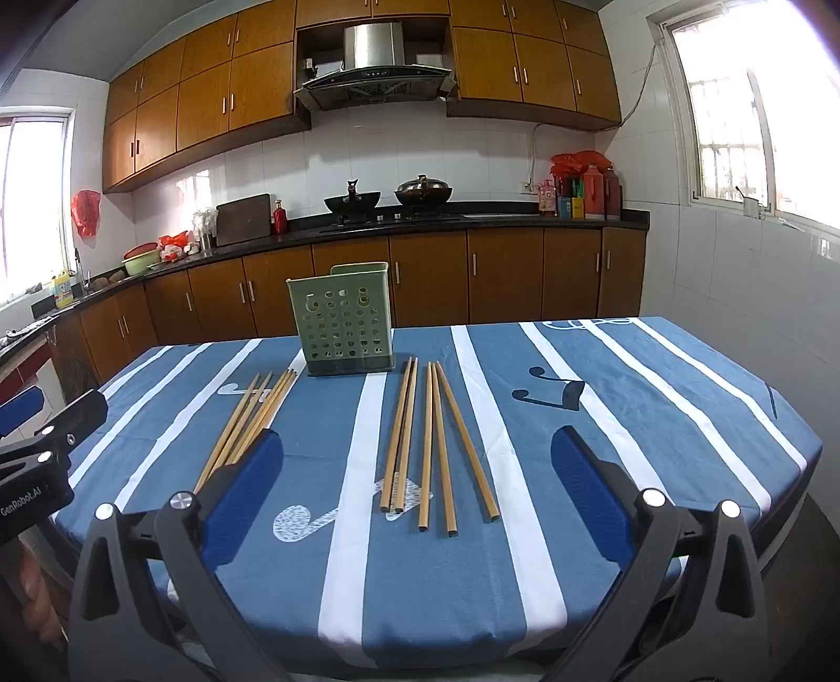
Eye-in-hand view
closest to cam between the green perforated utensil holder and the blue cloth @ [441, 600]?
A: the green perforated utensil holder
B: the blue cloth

B

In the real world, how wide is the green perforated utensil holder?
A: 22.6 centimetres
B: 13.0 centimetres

B

